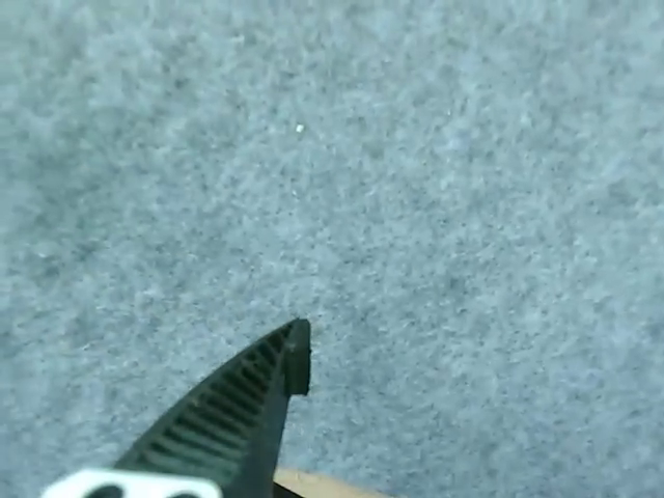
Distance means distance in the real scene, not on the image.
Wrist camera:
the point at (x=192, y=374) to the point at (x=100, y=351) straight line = 1.1in
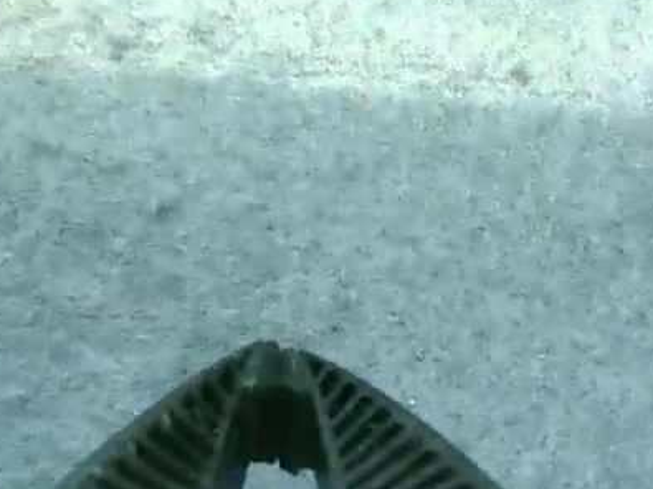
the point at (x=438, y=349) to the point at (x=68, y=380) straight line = 4.5in
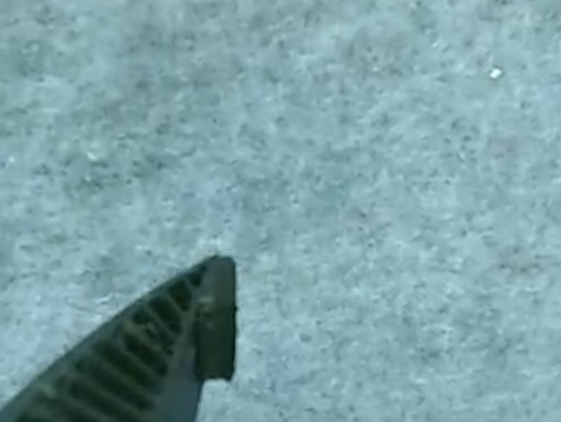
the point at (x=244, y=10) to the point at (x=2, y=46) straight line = 1.9in
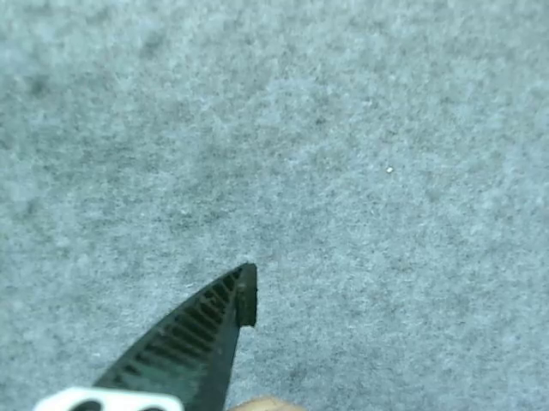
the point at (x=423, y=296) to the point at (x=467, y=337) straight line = 1.1in
